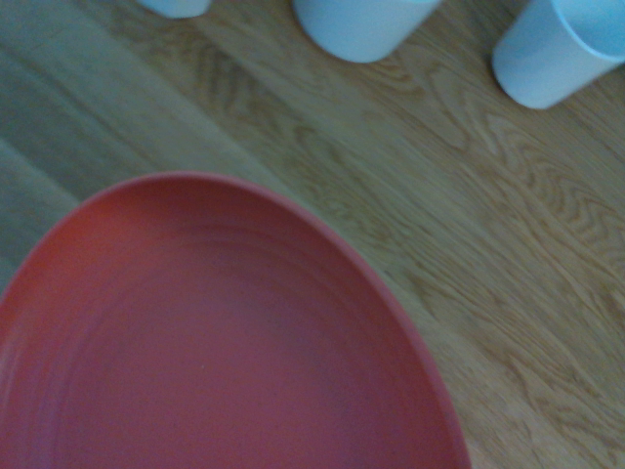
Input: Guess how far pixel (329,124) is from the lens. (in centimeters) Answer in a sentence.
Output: The distance between the camera and pixel (329,124) comes out to 42.2 centimeters.
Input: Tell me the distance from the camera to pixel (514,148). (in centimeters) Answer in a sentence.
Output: Pixel (514,148) lies at roughly 47.7 centimeters from the camera.
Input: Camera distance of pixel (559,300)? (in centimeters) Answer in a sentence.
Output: From the look of it, pixel (559,300) is 44.5 centimeters from the camera.
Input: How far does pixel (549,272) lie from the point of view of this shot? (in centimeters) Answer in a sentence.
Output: Relative to the camera, pixel (549,272) sits at a depth of 45.0 centimeters.
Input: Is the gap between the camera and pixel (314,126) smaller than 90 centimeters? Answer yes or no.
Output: Yes.
